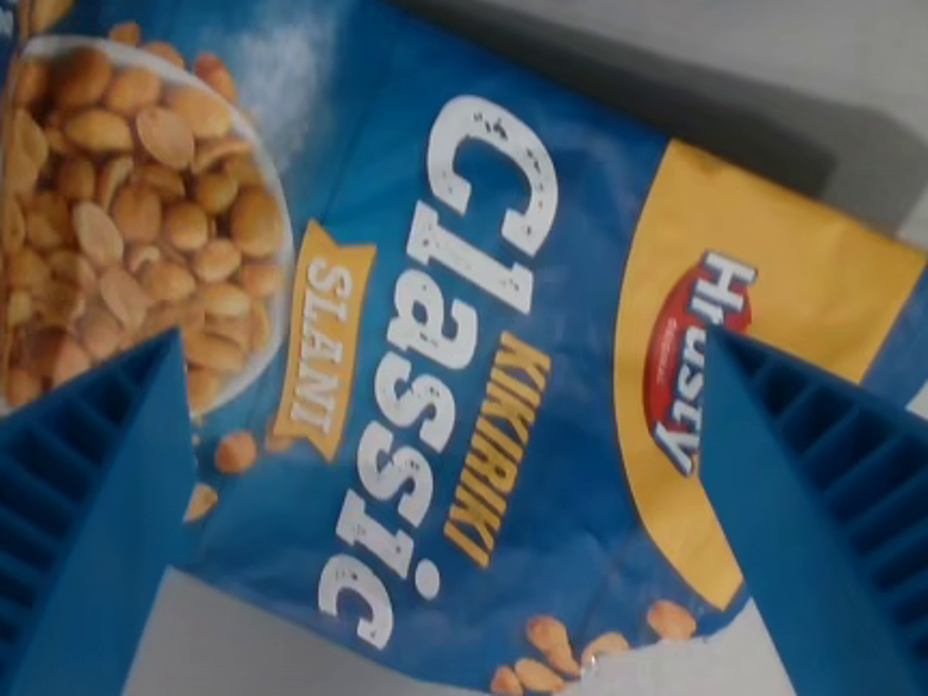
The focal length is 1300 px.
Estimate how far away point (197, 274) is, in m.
0.277
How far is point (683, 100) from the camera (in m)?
0.276
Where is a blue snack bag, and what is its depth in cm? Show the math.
Pixel: (442, 279)
Edges: (314, 627), (475, 45)
Span in the image = sqrt((475 - 314)^2 + (627 - 45)^2) = 604 px
Actual span ≈ 13.7 cm
Distance from the camera = focal length * actual span / span in the image = 1300 * 13.7 / 604 = 29.5 cm
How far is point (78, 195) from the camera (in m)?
0.273
